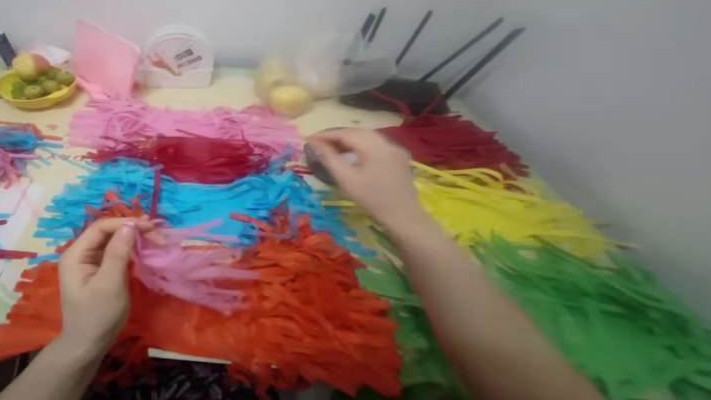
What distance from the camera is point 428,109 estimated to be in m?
0.853

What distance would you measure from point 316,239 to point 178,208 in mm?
203

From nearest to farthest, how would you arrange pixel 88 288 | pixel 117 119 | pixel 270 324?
pixel 88 288 < pixel 270 324 < pixel 117 119

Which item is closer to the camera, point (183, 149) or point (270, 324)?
point (270, 324)

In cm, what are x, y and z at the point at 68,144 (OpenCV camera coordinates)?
(-48.7, -11.6, 43.9)

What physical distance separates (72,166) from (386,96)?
682 mm

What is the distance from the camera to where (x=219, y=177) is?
1.695 ft

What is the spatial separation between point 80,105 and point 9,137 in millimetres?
198

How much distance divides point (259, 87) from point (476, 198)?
1.504 ft

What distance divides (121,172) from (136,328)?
27.8 cm

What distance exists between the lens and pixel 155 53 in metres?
0.540

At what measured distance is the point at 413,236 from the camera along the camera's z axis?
14.01 inches

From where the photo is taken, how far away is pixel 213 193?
49.6 cm

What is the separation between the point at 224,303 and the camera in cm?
33.2

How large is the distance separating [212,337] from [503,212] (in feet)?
1.657

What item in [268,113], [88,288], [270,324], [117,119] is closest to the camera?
[88,288]

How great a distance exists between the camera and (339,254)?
0.499 meters

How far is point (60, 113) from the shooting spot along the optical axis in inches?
18.83

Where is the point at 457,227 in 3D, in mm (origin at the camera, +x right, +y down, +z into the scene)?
(126, 46, 624)

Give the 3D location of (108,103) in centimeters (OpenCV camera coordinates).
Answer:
(-47.4, -26.0, 52.4)

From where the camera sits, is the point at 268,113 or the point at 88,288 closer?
the point at 88,288

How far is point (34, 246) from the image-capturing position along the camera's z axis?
33.1 cm
